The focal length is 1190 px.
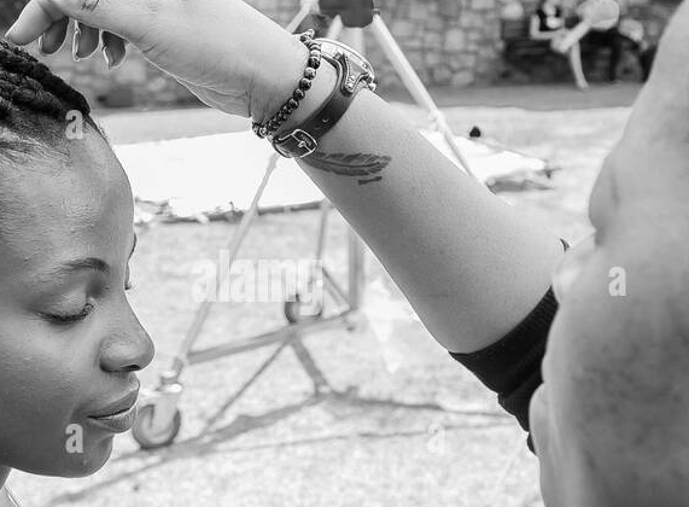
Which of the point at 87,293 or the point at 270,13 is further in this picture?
the point at 270,13

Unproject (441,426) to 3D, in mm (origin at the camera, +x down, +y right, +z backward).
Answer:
(600, 332, -4128)

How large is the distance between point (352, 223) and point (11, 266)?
1.22 feet

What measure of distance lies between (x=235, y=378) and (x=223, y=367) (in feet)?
0.45

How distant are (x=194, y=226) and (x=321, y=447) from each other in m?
2.71

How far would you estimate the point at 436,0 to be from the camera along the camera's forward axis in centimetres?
1388

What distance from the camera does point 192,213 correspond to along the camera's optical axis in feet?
13.8

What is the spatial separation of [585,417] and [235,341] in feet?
12.9

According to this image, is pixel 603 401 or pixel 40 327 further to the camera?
pixel 40 327

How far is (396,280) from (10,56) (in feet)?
1.65

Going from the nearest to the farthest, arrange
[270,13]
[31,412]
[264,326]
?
[31,412], [264,326], [270,13]

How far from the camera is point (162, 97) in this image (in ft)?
41.2

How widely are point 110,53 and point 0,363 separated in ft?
1.17

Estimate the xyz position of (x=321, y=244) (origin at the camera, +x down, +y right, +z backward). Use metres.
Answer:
(-0.04, -0.10, -4.96)

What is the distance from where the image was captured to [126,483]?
369 cm

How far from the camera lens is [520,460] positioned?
12.8 ft

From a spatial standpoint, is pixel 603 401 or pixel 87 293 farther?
pixel 87 293

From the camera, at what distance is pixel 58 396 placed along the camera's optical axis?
4.24ft

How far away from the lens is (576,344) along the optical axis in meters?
0.69

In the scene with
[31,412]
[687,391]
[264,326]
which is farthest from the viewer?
[264,326]

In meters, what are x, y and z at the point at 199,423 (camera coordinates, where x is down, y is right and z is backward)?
(0.60, -0.52, -4.20)

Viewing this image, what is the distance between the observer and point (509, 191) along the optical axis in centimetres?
719

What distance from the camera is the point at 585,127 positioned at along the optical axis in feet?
34.3
